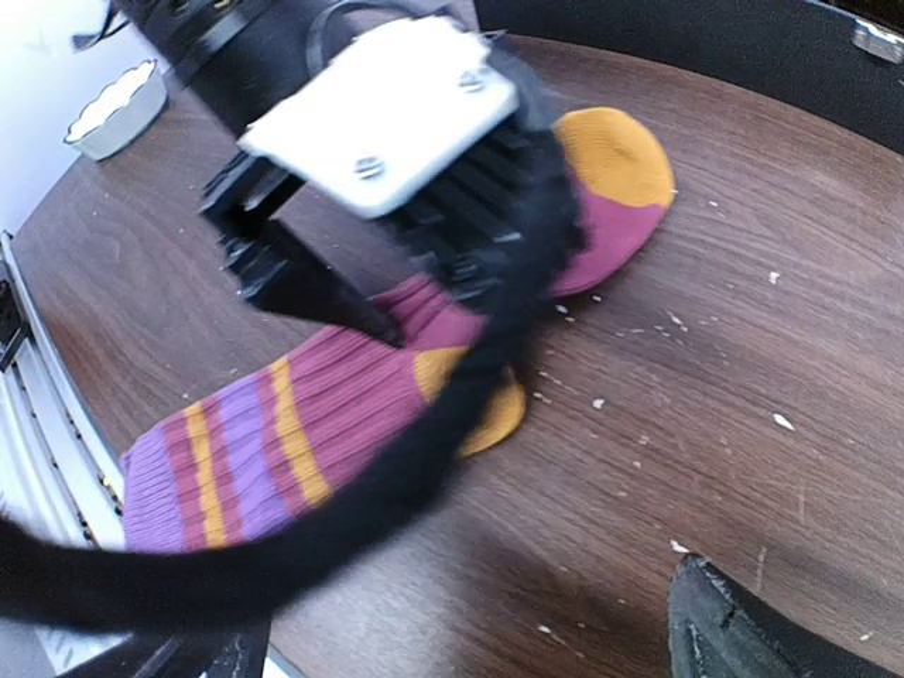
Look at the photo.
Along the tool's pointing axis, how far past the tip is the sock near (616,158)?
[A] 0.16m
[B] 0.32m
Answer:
[A] 0.16m
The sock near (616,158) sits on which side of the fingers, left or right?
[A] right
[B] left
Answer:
[A] right
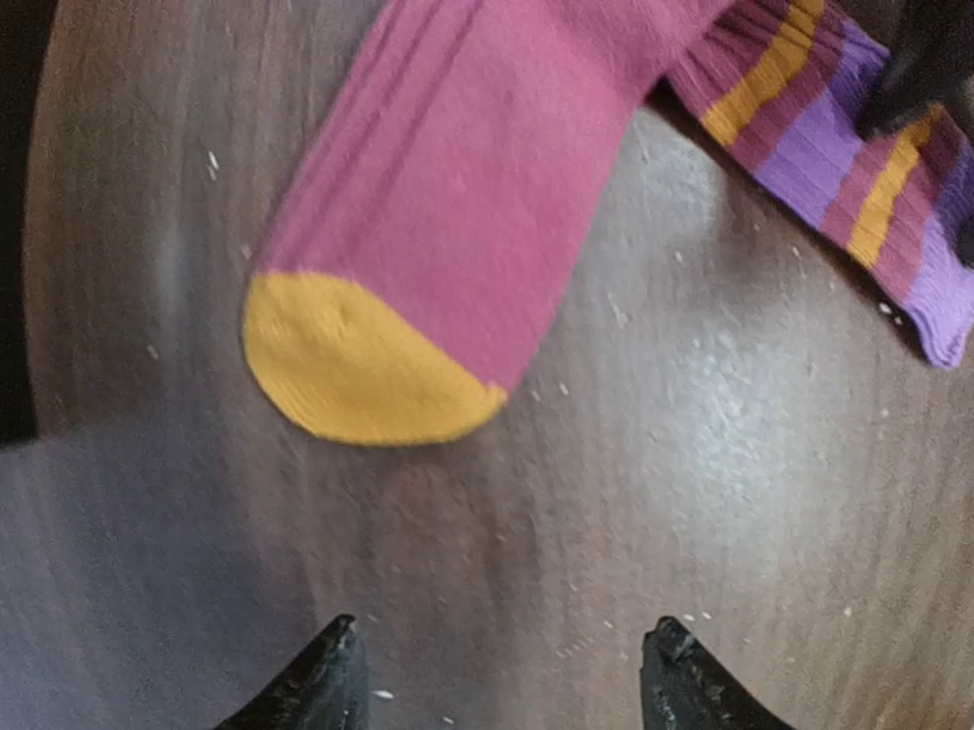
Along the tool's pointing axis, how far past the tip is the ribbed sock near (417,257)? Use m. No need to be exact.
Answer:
0.04m
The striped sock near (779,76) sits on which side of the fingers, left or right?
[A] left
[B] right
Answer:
[B] right
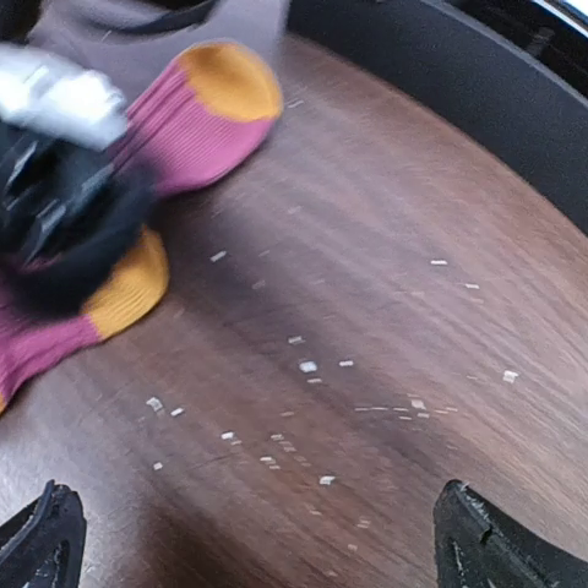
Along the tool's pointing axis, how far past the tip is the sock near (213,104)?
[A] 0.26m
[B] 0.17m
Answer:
[B] 0.17m
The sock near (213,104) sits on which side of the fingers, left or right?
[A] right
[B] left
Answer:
[B] left
